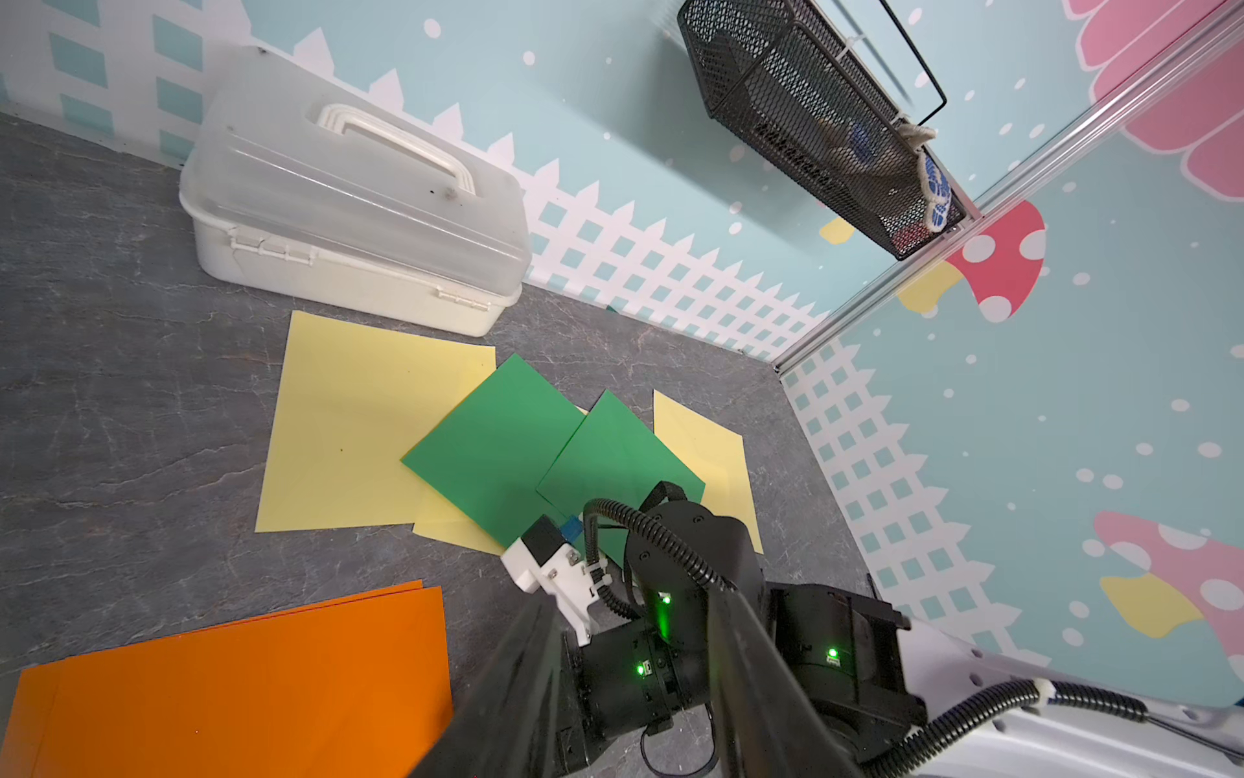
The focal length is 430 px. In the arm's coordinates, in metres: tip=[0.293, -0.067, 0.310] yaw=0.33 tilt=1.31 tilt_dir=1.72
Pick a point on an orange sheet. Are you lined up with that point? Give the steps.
Orange sheet: at (313, 690)
Where the gripper would land if lowered vertically: (359, 767)
Error right in the image ~ -0.041 m
Error up in the image ~ 0.033 m
Image right, in the arm's axes = (cos(yaw), sin(yaw)) = (cos(0.33), sin(0.33)) = (0.946, 0.324)
Image up, in the arm's axes = (-sin(yaw), cos(yaw)) = (-0.324, 0.946)
Move = error right * image right + error up * image up = -0.041 * (0.946, 0.324) + 0.033 * (-0.324, 0.946) = (-0.049, 0.018) m
Target = tip + move = (0.293, -0.067) + (-0.049, 0.018) = (0.244, -0.049) m
Length of the move = sqrt((-0.049)**2 + 0.018**2) = 0.052 m
Lined up (within 0.02 m)? 0.052 >= 0.02, so no
